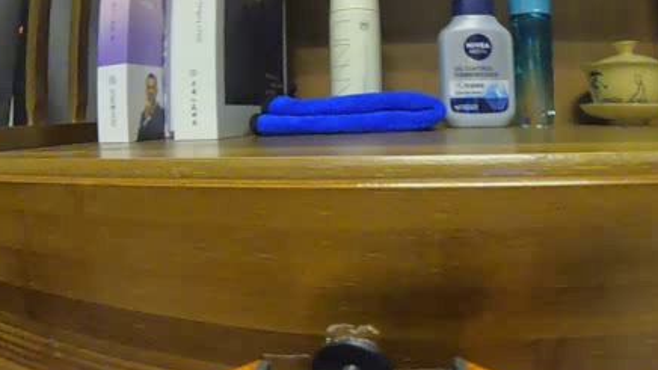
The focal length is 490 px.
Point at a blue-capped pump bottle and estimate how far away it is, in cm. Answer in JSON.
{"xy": [477, 61], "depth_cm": 37.9}
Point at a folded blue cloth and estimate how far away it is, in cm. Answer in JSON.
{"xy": [349, 112], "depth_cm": 35.2}
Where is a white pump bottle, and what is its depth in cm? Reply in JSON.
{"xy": [352, 21], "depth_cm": 39.7}
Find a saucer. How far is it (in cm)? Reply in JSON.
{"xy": [627, 117], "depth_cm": 38.3}
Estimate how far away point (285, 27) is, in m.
0.500
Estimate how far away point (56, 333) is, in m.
0.189
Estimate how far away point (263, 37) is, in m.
0.407
